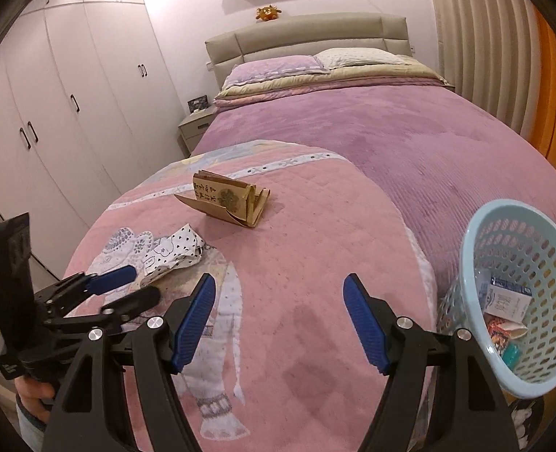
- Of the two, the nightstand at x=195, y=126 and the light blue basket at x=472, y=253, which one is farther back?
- The nightstand
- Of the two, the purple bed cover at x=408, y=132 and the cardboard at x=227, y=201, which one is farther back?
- The purple bed cover
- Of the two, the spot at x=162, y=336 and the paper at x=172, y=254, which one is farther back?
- The paper at x=172, y=254
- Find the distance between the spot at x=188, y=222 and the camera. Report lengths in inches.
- About 11.2 in
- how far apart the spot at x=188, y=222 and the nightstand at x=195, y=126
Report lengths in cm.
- About 190.5 cm
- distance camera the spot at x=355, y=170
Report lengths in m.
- About 0.274 m
